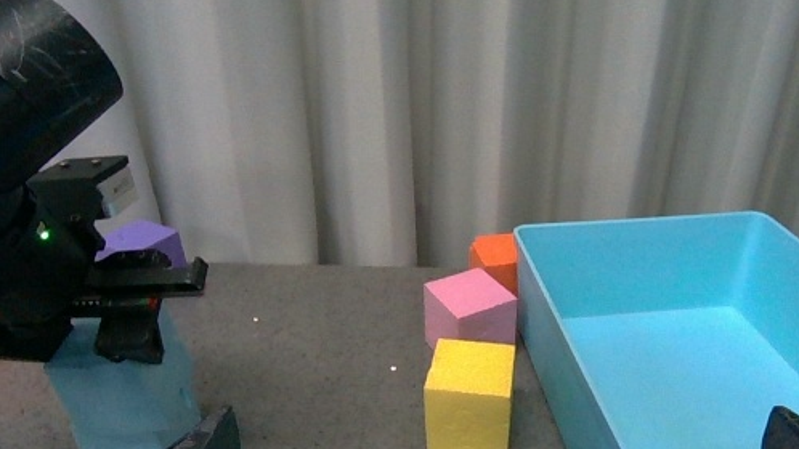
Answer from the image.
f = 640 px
How far must I push the gripper forward so the fingertips line up with the yellow block located at [469, 388]? Roughly is fine.

The yellow block located at [469, 388]: 26 cm.

